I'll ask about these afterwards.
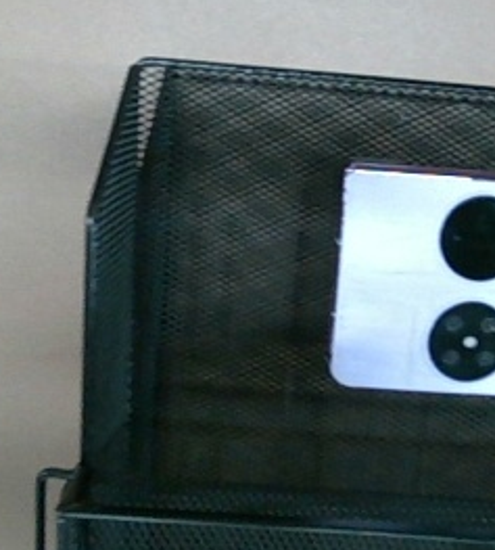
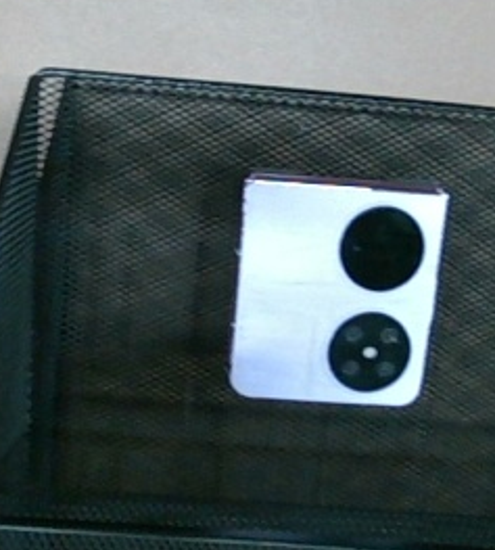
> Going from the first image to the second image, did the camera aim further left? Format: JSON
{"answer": "no"}
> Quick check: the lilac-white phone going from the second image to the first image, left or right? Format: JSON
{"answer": "right"}
